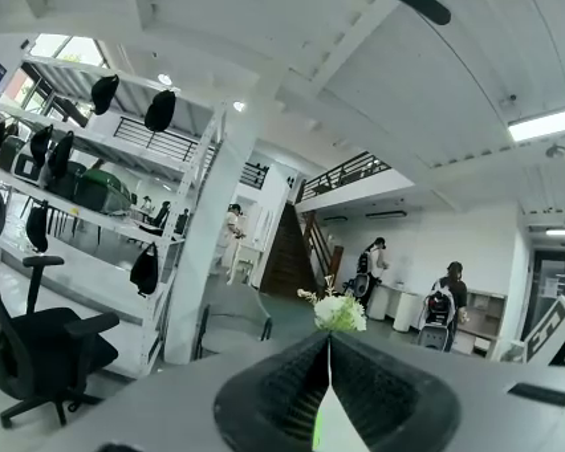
From the camera, how far is the surface at (322, 66)? 1.49 metres
From where this photo was taken, how far away is the surface at (326, 306)? 0.50 metres
How far is the surface at (413, 135) from where the picture was taken? 1.93 metres
depth of the surface at (247, 265) 3.77 metres
Estimate the camera's range to the surface at (246, 272). 3.82 metres
How far is the surface at (174, 131) from me, looking through this camera? 1.61 metres
the depth at the surface at (337, 151)? 5.21 metres
how far is the surface at (322, 66) from the surface at (413, 135) in real life 1.32 metres
